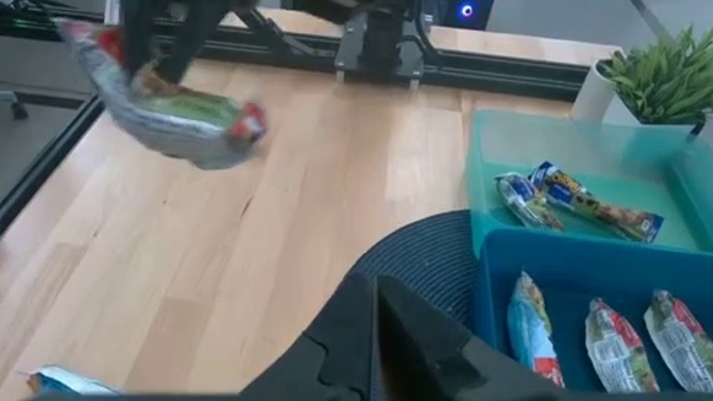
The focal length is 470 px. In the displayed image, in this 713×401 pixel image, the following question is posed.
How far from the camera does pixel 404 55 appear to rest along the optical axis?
72.0 centimetres

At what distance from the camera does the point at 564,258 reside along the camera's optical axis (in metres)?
0.433

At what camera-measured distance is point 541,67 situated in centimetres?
74.6

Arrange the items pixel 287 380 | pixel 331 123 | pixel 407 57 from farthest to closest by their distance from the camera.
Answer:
pixel 407 57 > pixel 331 123 > pixel 287 380

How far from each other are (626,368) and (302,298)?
27.7cm

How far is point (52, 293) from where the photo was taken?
1.344ft

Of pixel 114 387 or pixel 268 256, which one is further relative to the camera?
pixel 268 256

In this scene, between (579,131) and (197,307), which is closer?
(197,307)

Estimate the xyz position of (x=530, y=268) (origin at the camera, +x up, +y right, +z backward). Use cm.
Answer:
(-6.5, 16.3, -44.6)

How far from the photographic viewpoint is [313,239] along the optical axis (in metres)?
0.485

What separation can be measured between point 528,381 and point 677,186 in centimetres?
62.3

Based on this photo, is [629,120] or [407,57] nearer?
[629,120]

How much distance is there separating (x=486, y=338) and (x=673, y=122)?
38.1 centimetres

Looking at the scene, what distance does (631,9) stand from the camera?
355.9 cm

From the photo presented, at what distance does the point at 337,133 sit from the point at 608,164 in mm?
339

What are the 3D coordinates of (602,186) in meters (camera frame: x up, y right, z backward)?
(0.017, 0.298, -0.582)

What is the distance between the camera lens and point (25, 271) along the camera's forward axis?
0.423 metres

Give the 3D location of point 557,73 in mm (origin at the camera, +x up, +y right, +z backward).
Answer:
(195, 307, -738)

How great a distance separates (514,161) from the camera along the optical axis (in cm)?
59.8

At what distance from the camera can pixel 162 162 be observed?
1.804 feet

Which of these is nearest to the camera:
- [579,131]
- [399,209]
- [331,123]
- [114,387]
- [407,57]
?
[114,387]

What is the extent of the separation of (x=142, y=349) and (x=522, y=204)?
0.404m

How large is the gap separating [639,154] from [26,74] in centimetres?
256.2
